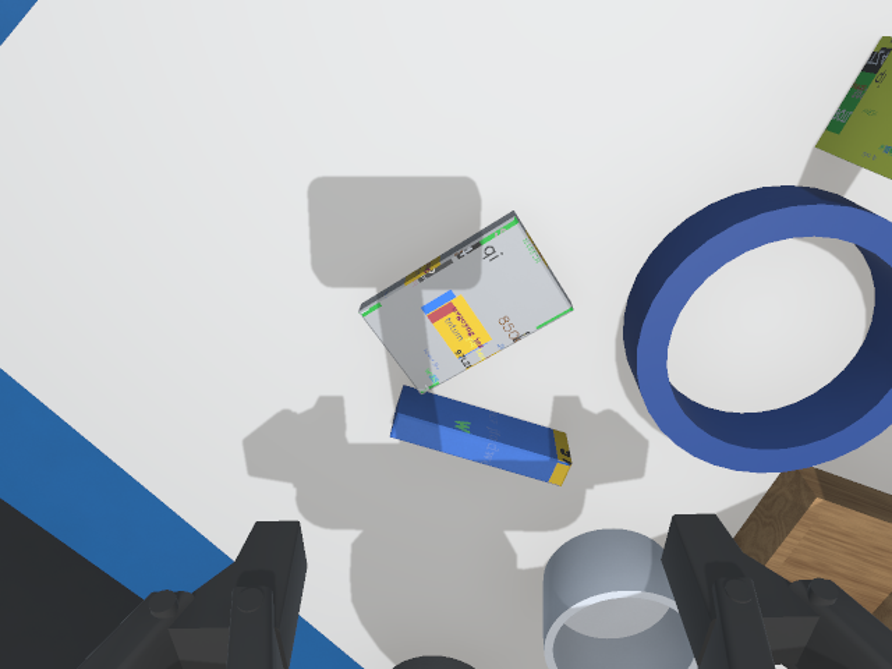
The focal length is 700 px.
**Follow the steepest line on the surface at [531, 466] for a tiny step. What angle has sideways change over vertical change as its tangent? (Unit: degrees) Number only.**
90

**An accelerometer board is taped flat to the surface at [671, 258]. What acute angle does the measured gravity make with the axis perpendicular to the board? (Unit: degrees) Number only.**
90

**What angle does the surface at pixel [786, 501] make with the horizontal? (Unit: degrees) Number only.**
90

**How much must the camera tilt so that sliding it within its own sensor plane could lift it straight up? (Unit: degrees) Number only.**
65

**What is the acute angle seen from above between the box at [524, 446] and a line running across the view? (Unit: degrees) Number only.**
18

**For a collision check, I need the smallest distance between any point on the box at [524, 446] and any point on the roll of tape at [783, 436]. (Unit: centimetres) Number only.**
3.3

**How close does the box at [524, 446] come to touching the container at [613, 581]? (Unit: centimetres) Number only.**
4.0

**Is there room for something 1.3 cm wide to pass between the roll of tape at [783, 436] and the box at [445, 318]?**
Yes.

